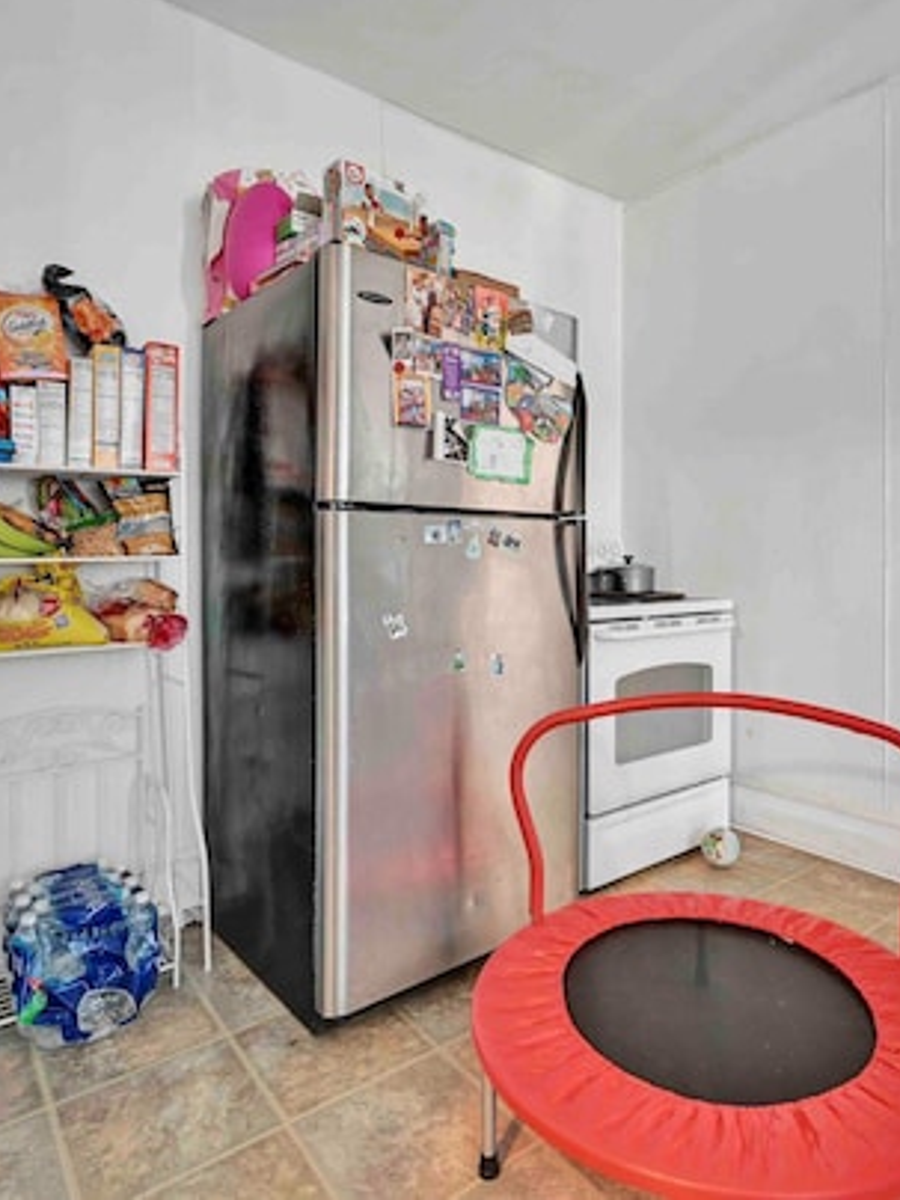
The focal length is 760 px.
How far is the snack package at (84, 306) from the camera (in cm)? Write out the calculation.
Edges: (44, 267), (127, 344)
True span: about 29.0 cm
Span in the image = sqrt((127 - 44)^2 + (344 - 267)^2) = 113 px
Distance = focal length * true span / span in the image = 760 * 29.0 / 113 = 195.0 cm
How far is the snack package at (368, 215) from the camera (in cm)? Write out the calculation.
Edges: (324, 216), (426, 216)
True span: about 24.4 cm
Span in the image = 426 - 324 = 102 px
Distance = focal length * true span / span in the image = 760 * 24.4 / 102 = 181.8 cm
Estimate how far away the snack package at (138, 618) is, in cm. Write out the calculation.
Edges: (93, 614), (184, 614)
True span: about 23.4 cm
Span in the image = 184 - 93 = 91 px
Distance = focal length * true span / span in the image = 760 * 23.4 / 91 = 195.4 cm
